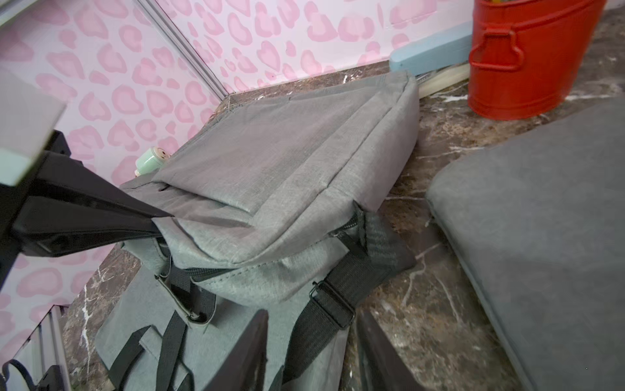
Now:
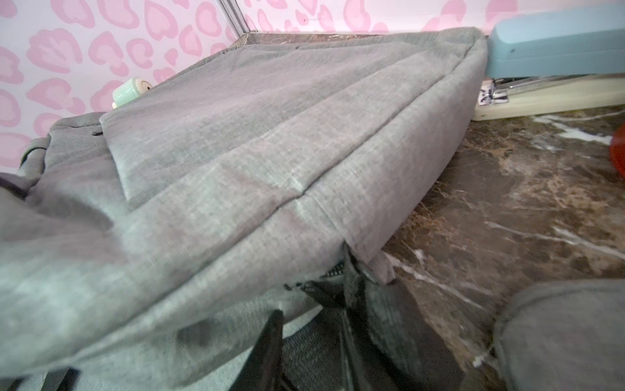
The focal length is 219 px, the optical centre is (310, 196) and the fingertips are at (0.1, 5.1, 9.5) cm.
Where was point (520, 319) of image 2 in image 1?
[433, 185]
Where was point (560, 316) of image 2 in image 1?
[447, 176]
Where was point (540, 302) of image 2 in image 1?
[439, 175]
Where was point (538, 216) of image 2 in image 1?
[441, 144]
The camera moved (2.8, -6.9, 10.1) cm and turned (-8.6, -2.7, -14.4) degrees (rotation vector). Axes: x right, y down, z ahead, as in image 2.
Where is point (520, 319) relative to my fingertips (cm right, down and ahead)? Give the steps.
Match in image 1: (433, 185)
Lens distortion: small
Without the rotation = (433, 185) rotated by (8.6, 2.7, 14.4) degrees = (451, 185)
Disparity in y = 185 - 319 = -134 px
Pixels from centre = 185 - 196 = -11 px
Depth = (focal length * move down - pixels from centre * move ahead) / disparity = (219 * (-6.9) - (-11) * 10.1) / (-134) = (-1511.1 - (-111.1)) / (-134) = -1400 / (-134) = 10.4 cm
Right of the camera: about 10.0 cm
Down from the camera: about 5.5 cm
From the fingertips = (right, down, depth) - fingertips = (10.0, 5.5, 10.4) - (0.1, 5.1, 9.5) = (9.9, 0.4, 0.9) cm
Is that point where the fingertips would close? no
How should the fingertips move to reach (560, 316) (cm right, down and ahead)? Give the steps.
Match in image 1: (447, 176)
Lens distortion: small, but non-square pixels can throw off triangulation
Depth: about 10.7 cm
Right of the camera: about 12.3 cm
Down from the camera: about 5.5 cm
From the fingertips = (right, down, depth) - fingertips = (12.3, 5.5, 10.7) - (0.1, 5.1, 9.5) = (12.2, 0.4, 1.2) cm
Is that point where the fingertips would close? no
